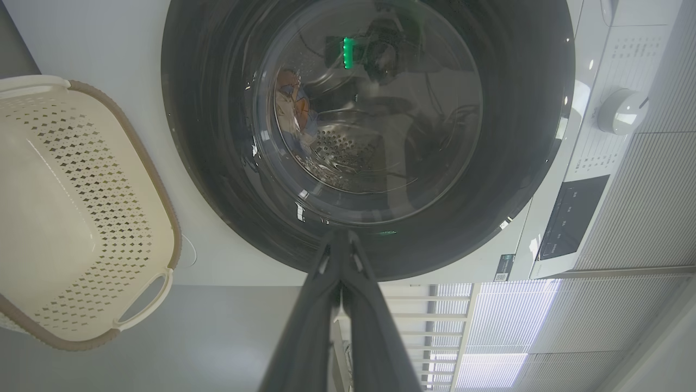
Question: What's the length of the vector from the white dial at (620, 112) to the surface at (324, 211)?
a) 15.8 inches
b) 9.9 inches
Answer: a)

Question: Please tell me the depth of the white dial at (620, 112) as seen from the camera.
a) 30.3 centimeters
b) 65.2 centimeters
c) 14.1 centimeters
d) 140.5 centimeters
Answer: a)

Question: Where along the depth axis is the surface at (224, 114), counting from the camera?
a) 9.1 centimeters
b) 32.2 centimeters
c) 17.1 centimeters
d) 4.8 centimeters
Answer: b)

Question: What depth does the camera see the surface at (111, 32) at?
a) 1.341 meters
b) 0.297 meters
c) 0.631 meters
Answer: b)

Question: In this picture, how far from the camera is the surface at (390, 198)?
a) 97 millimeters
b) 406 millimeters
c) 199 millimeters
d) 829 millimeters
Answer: b)

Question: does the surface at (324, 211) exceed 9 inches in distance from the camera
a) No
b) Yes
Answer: b)

